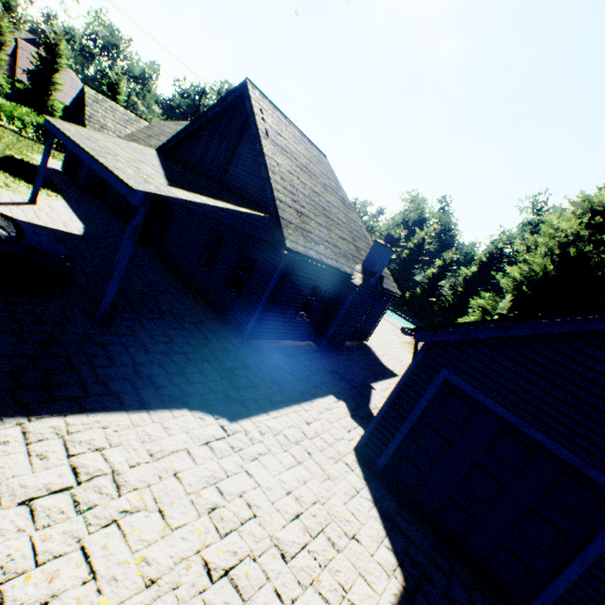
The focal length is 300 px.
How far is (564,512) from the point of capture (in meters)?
5.32

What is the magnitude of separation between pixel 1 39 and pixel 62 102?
737 centimetres

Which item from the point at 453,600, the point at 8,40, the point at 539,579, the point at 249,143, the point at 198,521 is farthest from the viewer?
the point at 8,40

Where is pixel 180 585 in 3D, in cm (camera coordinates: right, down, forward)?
(-141, 326, 349)

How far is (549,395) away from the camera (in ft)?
18.3

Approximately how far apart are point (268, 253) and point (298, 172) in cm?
391

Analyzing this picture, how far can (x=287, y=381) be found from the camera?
29.9 ft

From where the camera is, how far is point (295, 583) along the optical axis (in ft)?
13.5

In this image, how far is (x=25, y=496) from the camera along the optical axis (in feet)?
11.6

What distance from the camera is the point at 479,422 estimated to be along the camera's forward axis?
6191 mm

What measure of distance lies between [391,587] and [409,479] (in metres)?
2.36

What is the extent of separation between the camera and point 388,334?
80.6 feet

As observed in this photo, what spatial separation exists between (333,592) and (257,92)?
14.0 metres

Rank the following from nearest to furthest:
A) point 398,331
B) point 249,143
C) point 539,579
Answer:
1. point 539,579
2. point 249,143
3. point 398,331

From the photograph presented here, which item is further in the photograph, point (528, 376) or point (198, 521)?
point (528, 376)

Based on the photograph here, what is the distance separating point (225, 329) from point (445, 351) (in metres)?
6.79

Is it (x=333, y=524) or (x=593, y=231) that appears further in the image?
(x=593, y=231)

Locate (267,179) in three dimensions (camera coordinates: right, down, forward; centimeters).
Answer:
(-115, -401, 984)

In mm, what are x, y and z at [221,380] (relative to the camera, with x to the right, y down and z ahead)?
(-2005, 1935, 7504)

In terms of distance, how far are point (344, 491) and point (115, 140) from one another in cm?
1450

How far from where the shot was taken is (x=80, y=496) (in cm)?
380

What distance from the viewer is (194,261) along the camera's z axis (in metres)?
12.3

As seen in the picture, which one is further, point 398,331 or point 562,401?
point 398,331
